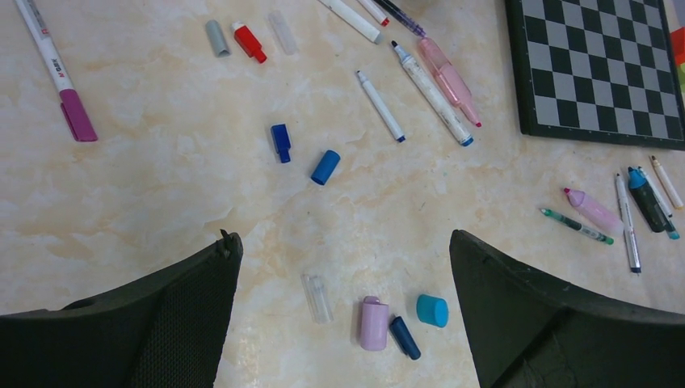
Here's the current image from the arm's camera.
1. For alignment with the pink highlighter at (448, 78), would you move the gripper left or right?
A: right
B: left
A
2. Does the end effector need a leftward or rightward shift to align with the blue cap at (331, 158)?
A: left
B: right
A
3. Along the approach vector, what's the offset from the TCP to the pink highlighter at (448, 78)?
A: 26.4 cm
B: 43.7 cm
A
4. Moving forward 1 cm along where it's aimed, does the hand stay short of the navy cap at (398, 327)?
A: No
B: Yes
B
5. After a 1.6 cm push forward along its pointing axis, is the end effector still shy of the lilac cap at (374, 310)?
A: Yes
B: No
A
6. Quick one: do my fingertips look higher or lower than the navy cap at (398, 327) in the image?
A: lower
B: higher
B
